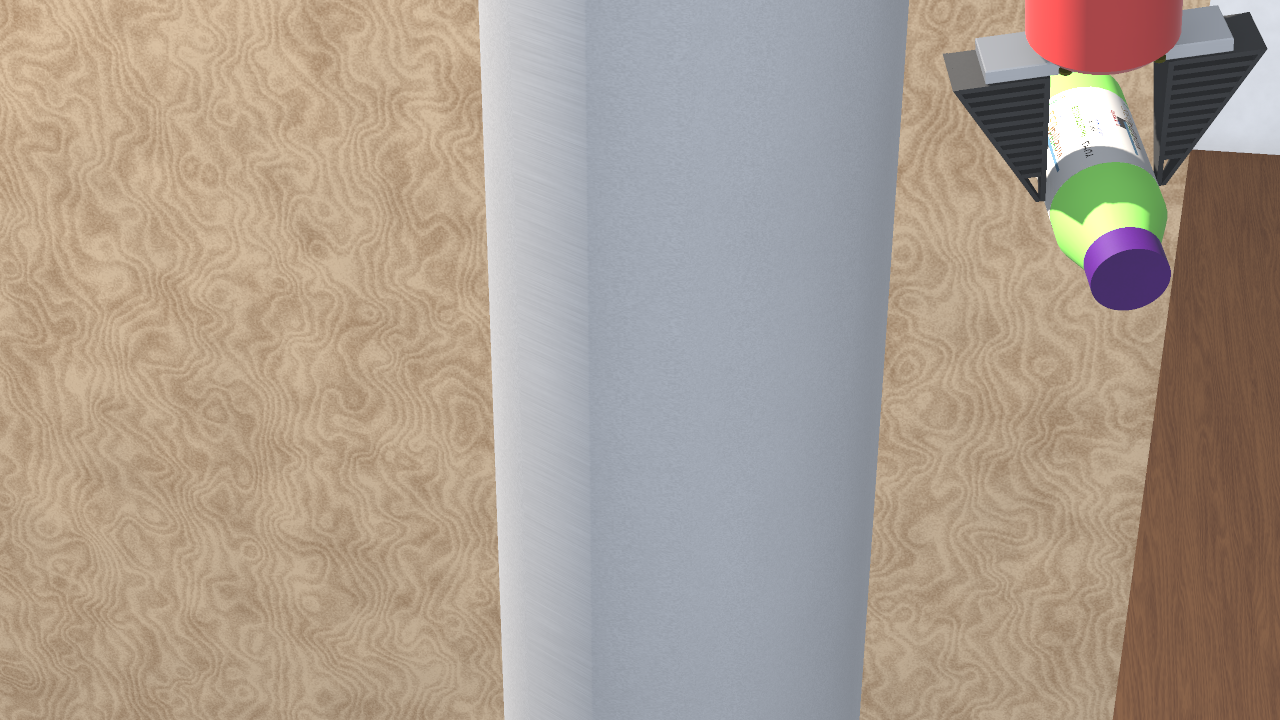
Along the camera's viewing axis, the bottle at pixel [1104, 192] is 0.78 m out.
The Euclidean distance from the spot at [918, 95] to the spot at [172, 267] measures 0.39 m.
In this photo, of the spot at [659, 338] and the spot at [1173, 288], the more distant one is the spot at [1173, 288].
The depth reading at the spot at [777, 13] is 0.32 m.
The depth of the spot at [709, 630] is 0.38 m.
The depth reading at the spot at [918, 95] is 0.91 m.
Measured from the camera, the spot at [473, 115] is 0.96 m away.
